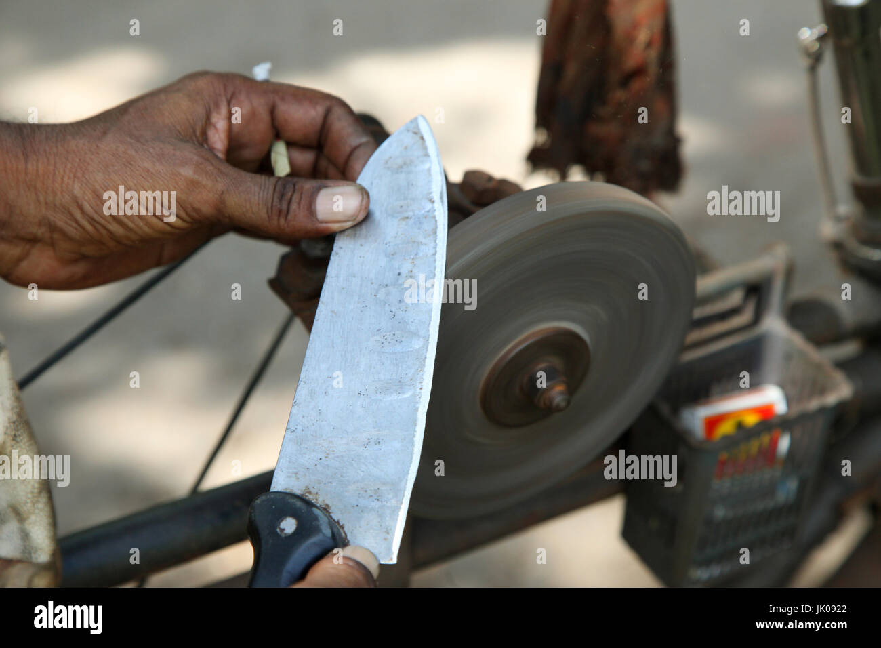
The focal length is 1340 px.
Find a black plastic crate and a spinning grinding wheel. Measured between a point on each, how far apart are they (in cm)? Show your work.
Black plastic crate: at (731, 463), depth ~ 67.4 cm
Spinning grinding wheel: at (548, 341), depth ~ 57.9 cm
Offset across the image ~ 11.8 cm
Depth offset = 67.4 - 57.9 = 9.5 cm
Total distance = sqrt(offset across the image**2 + depth offset**2) = sqrt(11.8**2 + 9.5**2) = 15.1 cm
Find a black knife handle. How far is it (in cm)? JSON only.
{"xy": [288, 538], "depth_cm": 48.3}
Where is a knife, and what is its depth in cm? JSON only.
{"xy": [361, 373], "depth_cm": 52.8}
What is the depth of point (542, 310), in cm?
57.3
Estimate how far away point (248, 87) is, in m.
0.638
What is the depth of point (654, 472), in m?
0.691
